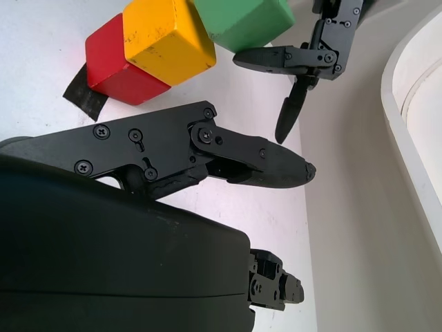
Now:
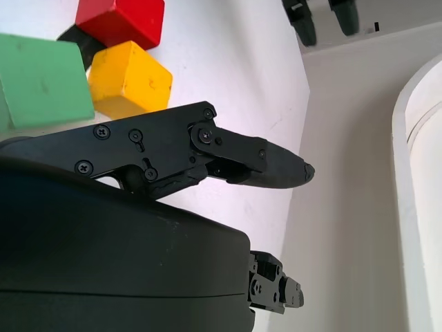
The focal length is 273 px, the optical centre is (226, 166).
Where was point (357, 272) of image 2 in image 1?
[388, 259]
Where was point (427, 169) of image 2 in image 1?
[427, 142]
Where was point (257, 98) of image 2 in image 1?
[252, 109]
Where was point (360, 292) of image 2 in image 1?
[397, 279]
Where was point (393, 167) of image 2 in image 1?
[396, 146]
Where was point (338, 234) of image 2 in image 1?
[358, 225]
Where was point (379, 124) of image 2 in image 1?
[369, 109]
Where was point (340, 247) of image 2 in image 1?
[363, 237]
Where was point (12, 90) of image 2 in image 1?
hidden
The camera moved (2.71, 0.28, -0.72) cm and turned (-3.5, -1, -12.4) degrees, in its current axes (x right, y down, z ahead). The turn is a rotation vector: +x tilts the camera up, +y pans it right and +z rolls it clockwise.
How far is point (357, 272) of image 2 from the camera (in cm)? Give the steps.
Same point in image 1: (388, 259)
Lens distortion: small
Without the rotation = (388, 259) rotated by (3.5, 1, 12.4) degrees = (369, 274)
Shift in x = 369 - 357 = 12 px
Pixels from centre = 369 - 226 = 143 px
Depth = (focal length * move right - pixels from centre * move ahead) / shift = (273 * 2.71 - 143 * (-0.72)) / 12 = (739.83 - (-102.96)) / 12 = 842.79 / 12 = 70.2 cm
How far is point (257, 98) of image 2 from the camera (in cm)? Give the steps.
Same point in image 1: (252, 109)
Lens distortion: small
Without the rotation = (252, 109) rotated by (3.5, 1, 12.4) degrees = (271, 99)
Shift in x = 271 - 257 = 14 px
Pixels from centre = 271 - 226 = 45 px
Depth = (focal length * move right - pixels from centre * move ahead) / shift = (273 * 2.71 - 45 * (-0.72)) / 14 = (739.83 - (-32.4)) / 14 = 772.23 / 14 = 55.2 cm
